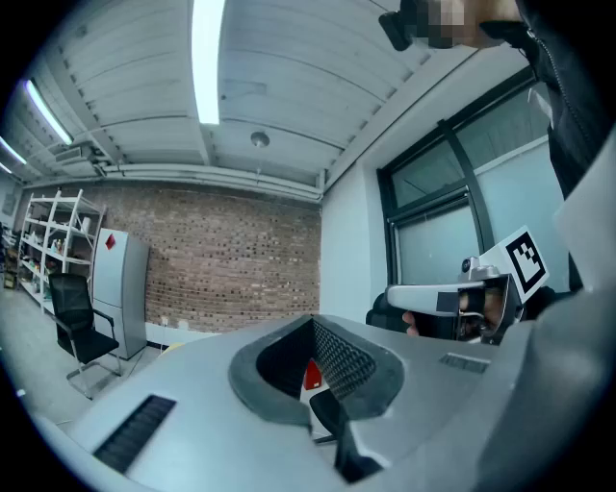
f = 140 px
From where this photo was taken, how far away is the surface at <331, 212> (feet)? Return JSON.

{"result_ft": 7.3}

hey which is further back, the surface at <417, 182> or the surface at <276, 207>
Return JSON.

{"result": "surface at <276, 207>"}

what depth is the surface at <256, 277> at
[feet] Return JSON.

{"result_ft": 6.5}

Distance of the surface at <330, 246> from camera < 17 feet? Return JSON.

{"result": true}

